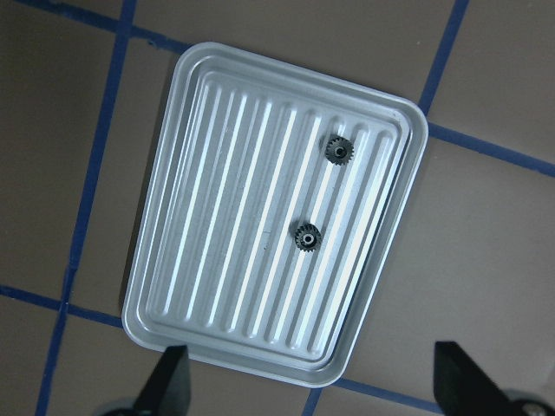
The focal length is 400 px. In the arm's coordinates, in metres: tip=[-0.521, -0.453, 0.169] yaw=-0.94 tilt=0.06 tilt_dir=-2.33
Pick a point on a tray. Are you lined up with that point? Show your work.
Tray: pixel (224, 282)
Going straight down, the gripper lands at: (291, 240)
Error right in the image ≈ -0.059 m
Error up in the image ≈ -0.036 m
Image right, in the arm's axes = (cos(yaw), sin(yaw)) = (cos(-0.94), sin(-0.94)) = (0.590, -0.808)
Image up, in the arm's axes = (-sin(yaw), cos(yaw)) = (0.808, 0.590)
Move = error right * image right + error up * image up = -0.059 * (0.590, -0.808) + (-0.036) * (0.808, 0.590) = (-0.064, 0.026) m
Goal = tip + move = (-0.521, -0.453) + (-0.064, 0.026) = (-0.585, -0.427) m
Distance to move = sqrt((-0.064)^2 + 0.026^2) = 0.069 m
Lined up (within 0.02 m)? 0.069 >= 0.02, so no
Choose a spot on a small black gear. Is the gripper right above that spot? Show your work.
Small black gear: pixel (340, 149)
Going straight down, the gripper lands at: (291, 240)
Error right in the image ≈ 0.039 m
Error up in the image ≈ 0.076 m
Image right, in the arm's axes = (cos(yaw), sin(yaw)) = (cos(-0.94), sin(-0.94)) = (0.590, -0.808)
Image up, in the arm's axes = (-sin(yaw), cos(yaw)) = (0.808, 0.590)
Move = error right * image right + error up * image up = 0.039 * (0.590, -0.808) + 0.076 * (0.808, 0.590) = (0.084, 0.013) m
Goal = tip + move = (-0.521, -0.453) + (0.084, 0.013) = (-0.437, -0.440) m
Distance to move = sqrt(0.084^2 + 0.013^2) = 0.085 m
Lined up (within 0.02 m)? 0.085 >= 0.02, so no
